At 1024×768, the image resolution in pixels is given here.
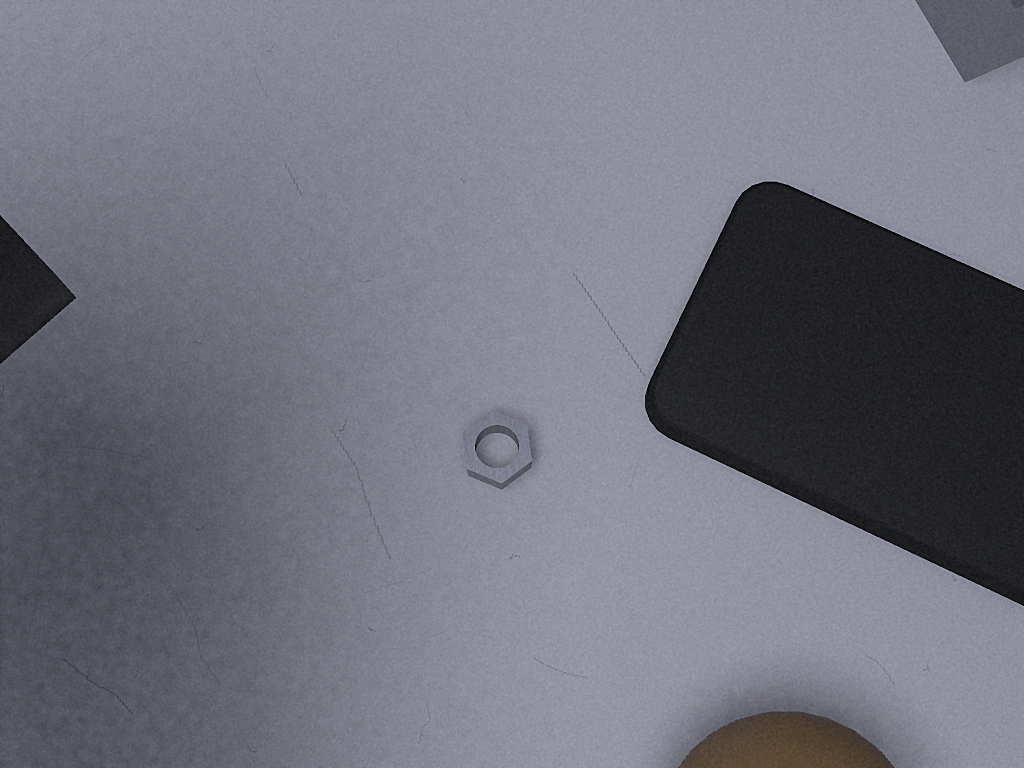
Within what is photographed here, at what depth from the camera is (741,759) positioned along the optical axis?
0.285m

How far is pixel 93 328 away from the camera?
0.357 m

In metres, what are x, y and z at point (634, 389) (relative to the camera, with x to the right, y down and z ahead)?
(0.031, 0.001, 0.354)

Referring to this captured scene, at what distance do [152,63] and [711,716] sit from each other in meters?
0.225

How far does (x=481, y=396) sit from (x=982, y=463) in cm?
12.5

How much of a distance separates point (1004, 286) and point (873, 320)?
0.115 feet

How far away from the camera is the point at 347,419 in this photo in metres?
0.351

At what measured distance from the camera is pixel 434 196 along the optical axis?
367mm

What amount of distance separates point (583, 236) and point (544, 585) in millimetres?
92

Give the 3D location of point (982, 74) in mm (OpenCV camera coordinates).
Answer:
(127, -84, 377)

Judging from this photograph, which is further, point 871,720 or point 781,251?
point 781,251

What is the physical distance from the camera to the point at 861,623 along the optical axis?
33.9cm

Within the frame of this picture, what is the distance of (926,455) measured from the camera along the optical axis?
1.120 ft

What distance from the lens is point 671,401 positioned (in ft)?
1.130

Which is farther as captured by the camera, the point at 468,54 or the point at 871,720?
the point at 468,54

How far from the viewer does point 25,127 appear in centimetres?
37.2

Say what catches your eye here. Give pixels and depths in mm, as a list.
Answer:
- nut (503, 427): 344 mm
